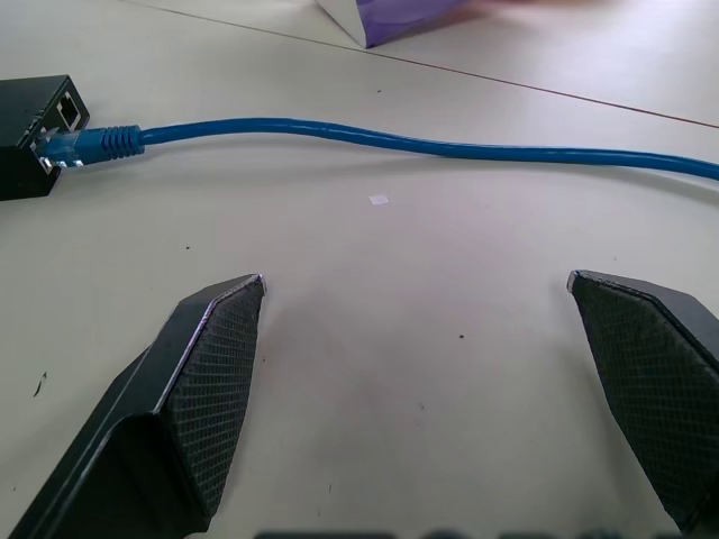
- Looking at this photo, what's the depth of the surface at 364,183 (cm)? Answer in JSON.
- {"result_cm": 14.3}
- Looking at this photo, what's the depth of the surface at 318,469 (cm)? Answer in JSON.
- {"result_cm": 8.6}
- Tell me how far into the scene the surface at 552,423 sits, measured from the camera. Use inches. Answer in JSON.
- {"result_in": 3.6}
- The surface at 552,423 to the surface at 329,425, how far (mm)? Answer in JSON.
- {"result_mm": 46}
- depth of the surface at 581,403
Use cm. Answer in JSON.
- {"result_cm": 9.3}
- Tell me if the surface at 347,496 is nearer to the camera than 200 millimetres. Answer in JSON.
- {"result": true}
